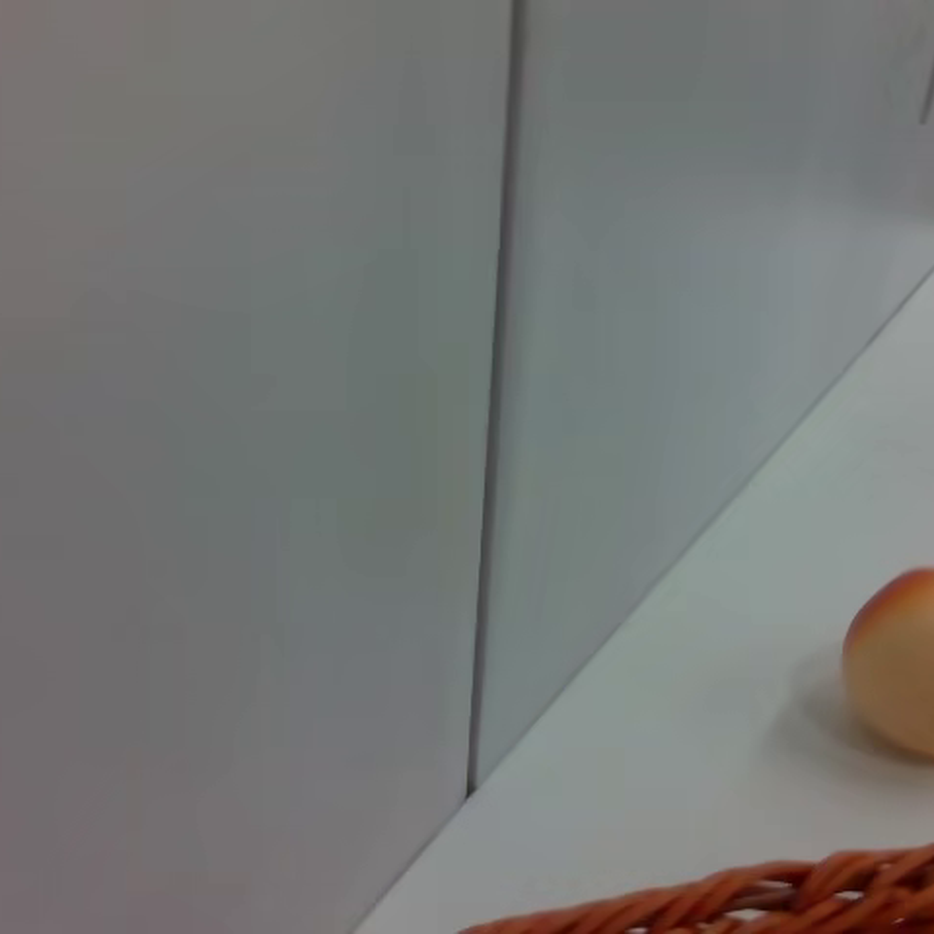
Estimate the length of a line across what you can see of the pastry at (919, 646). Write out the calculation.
True size ≈ 6.0 cm
Opposite edges: (919, 569), (919, 757)
Size in pixels = 757 - 569 = 188 px
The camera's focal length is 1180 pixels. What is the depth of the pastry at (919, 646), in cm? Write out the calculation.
Depth = focal length * true size / size in pixels = 1180 * 6.0 / 188 = 37.7 cm
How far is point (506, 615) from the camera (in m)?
0.352
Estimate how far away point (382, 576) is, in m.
0.284
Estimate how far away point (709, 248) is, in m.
0.394
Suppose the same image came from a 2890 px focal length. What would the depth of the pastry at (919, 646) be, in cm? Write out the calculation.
Depth = focal length * true size / size in pixels = 2890 * 6.0 / 188 = 92.2 cm
